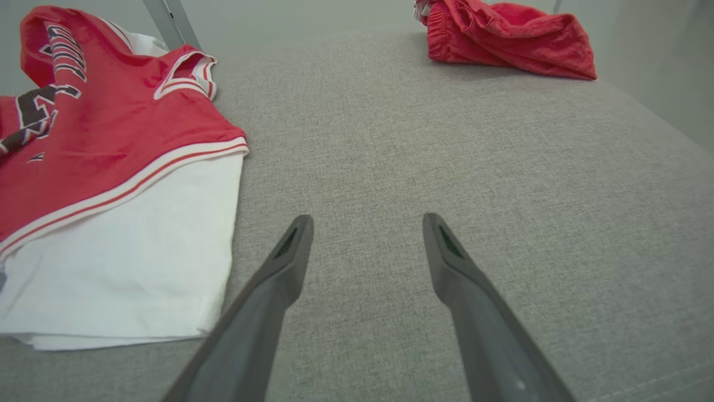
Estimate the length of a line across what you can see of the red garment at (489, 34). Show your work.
Real size ~ 15.1 cm
Edge pixels: (427, 26), (590, 47)
Size in the image = sqrt((590 - 427)**2 + (47 - 26)**2) = 164 px
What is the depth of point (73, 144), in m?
0.194
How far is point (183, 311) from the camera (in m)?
0.136
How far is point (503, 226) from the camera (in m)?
0.158
